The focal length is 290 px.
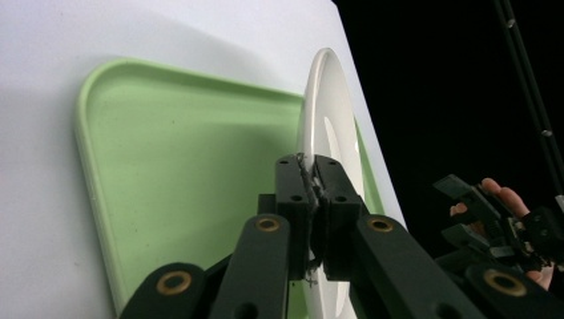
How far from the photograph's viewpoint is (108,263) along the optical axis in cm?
11.9

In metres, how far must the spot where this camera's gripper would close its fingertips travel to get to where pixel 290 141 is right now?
0.19

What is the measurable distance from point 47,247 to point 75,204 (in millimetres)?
19

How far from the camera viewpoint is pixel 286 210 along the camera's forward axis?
81mm

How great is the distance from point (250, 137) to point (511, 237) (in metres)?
0.32

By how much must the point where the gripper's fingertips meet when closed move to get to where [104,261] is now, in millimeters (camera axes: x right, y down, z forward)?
(-85, 36, 9)

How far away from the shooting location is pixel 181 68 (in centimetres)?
17.8

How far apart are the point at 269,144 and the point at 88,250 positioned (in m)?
0.17

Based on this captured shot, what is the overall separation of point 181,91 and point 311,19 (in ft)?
1.11

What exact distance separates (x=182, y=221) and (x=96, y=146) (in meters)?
0.06

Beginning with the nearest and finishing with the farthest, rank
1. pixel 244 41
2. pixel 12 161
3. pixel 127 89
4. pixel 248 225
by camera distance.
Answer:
pixel 248 225
pixel 12 161
pixel 127 89
pixel 244 41

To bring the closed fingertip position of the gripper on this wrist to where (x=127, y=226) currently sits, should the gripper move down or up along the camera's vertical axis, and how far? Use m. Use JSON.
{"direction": "down", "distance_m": 0.025}

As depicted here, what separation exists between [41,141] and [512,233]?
1.400 feet

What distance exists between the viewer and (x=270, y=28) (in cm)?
32.6

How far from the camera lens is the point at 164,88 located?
178 mm

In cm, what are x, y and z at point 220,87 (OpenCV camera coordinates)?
(-4.6, -5.4, 21.6)

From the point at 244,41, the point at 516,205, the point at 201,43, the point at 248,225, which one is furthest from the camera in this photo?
the point at 516,205

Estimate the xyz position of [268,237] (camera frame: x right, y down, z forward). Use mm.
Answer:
(-3, 18, 67)

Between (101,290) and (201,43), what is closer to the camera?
(101,290)

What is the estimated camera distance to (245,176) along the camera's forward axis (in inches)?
8.90

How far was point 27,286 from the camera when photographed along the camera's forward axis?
10.1 centimetres

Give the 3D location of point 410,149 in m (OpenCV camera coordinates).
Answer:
(0.518, -0.041, 1.164)

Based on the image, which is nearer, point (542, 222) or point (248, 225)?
point (248, 225)

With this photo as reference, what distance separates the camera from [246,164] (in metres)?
0.23

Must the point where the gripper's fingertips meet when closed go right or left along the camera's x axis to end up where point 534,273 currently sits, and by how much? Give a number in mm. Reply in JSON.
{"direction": "right", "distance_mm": 264}

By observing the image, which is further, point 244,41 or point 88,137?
point 244,41

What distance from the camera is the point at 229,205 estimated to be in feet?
0.67
